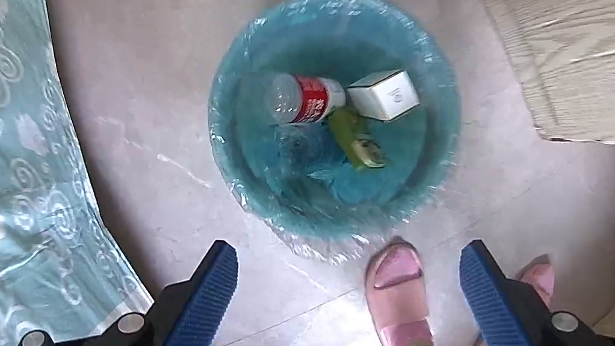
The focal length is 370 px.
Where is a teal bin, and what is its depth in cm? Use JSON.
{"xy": [227, 144], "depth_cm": 33.2}
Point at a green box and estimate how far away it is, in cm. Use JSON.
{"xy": [357, 144], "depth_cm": 45.8}
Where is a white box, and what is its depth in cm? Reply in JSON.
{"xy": [385, 94], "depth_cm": 40.9}
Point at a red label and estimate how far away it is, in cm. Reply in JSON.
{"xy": [309, 97], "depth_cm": 44.2}
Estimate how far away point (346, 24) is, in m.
0.389
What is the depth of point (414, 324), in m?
0.575
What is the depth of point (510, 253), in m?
0.673
